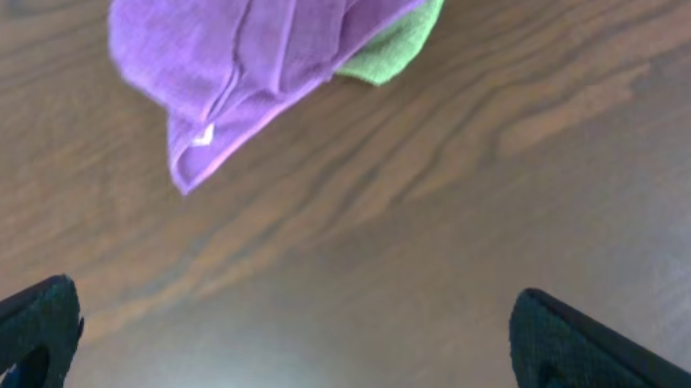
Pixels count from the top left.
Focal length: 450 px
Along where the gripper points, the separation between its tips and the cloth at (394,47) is 230 mm.
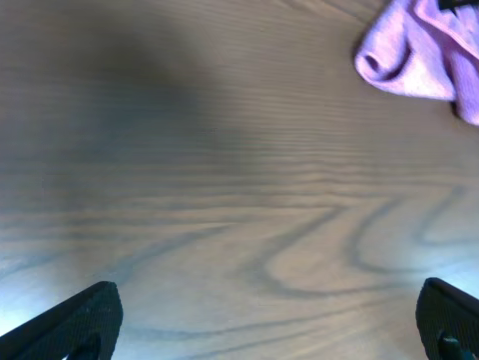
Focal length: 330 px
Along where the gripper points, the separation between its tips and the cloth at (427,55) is 328 mm.
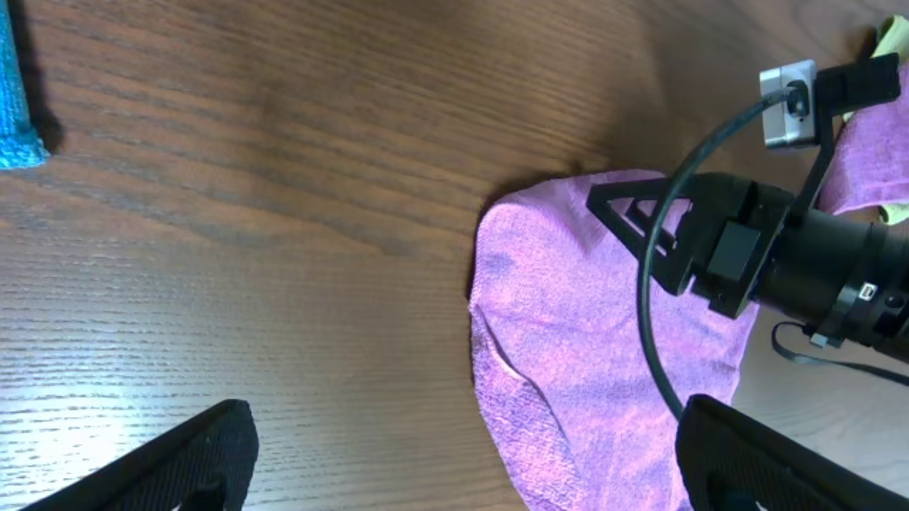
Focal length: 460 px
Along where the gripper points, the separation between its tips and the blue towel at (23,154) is 101 mm.
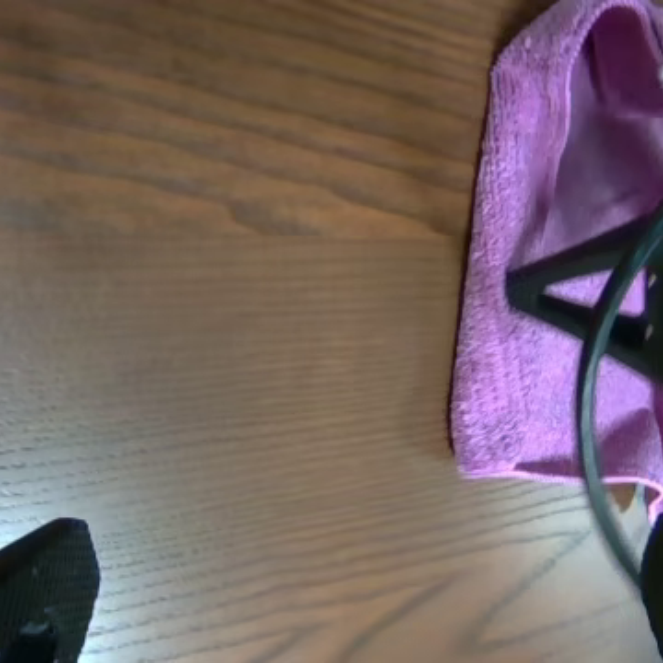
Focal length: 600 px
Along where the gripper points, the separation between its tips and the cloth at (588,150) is 252 mm.
